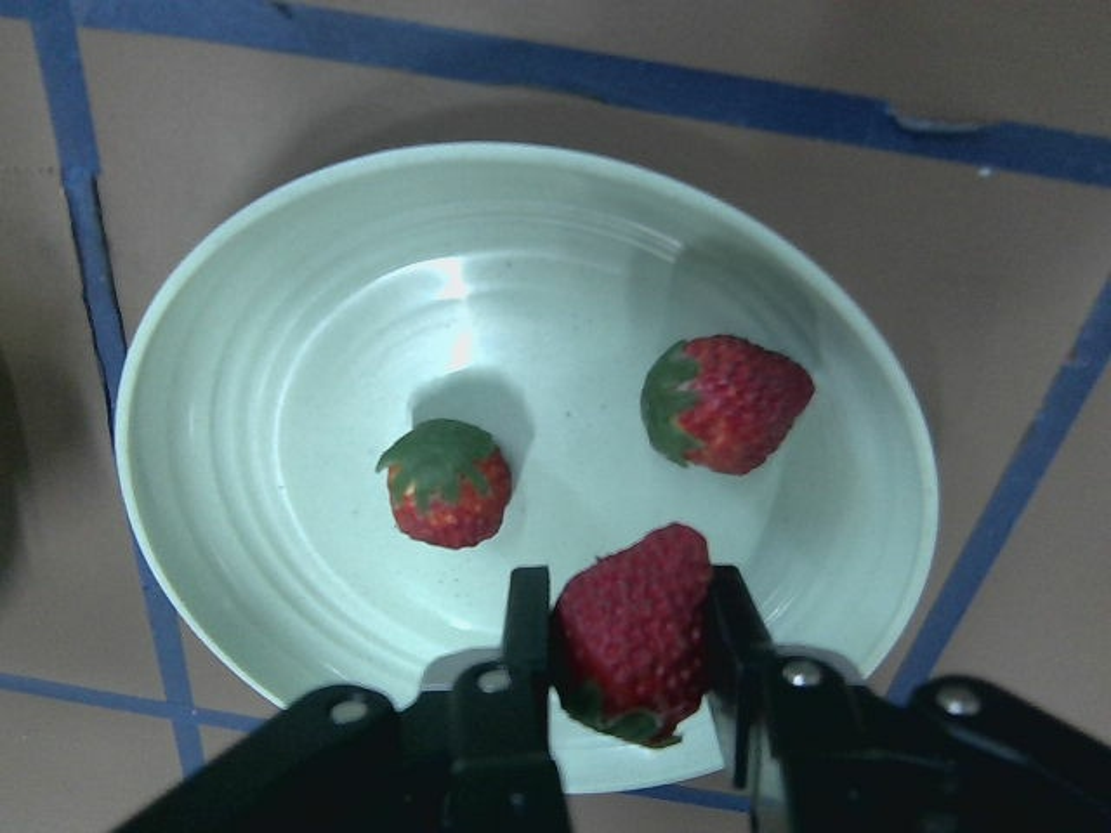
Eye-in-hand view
To bring the plate at (495, 285) to the strawberry at (723, 398), is the motion to the right or to the left in the image? right
In the robot's view, is the strawberry at (723, 398) narrower than 1 cm? No.
